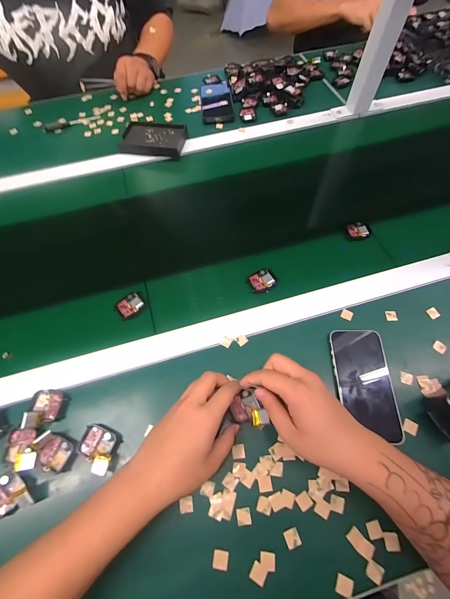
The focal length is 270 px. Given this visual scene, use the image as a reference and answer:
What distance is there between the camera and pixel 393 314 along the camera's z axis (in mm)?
409

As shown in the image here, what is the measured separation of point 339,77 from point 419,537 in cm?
95.5

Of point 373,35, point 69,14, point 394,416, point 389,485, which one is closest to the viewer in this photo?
point 389,485

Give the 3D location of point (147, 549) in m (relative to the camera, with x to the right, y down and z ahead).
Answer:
(-0.084, 0.274, 0.293)

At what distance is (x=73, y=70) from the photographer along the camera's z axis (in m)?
0.709

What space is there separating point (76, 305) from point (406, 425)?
91.4 centimetres

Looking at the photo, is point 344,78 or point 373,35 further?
point 344,78

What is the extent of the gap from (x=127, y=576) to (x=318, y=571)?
0.664ft

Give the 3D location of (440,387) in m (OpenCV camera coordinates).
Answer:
(0.290, 0.118, 0.361)

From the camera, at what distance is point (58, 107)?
0.708 m

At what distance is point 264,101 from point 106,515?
2.765 ft

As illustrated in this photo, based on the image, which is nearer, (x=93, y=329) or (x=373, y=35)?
(x=373, y=35)

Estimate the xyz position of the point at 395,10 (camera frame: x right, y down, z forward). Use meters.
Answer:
(0.312, -0.529, 0.489)

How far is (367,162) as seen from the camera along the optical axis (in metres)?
0.712

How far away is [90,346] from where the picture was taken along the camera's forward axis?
2.950 feet

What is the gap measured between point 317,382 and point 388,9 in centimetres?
68.7

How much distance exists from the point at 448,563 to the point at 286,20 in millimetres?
1348

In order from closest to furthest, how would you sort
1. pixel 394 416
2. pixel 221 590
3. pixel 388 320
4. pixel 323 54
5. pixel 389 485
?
pixel 389 485 → pixel 221 590 → pixel 394 416 → pixel 388 320 → pixel 323 54

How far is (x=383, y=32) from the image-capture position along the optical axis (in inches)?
20.42

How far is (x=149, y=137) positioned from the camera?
597 mm

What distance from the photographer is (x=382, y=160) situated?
0.686m

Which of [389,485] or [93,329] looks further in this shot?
[93,329]

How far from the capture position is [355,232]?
18.85 inches
